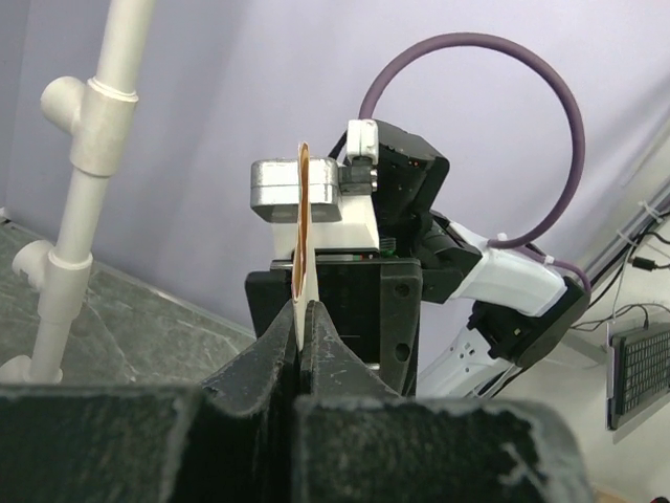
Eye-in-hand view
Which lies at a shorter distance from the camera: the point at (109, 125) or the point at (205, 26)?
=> That would be the point at (109, 125).
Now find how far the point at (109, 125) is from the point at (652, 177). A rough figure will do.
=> They're about 857 mm apart.
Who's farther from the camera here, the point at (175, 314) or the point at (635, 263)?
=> The point at (175, 314), I'd say.
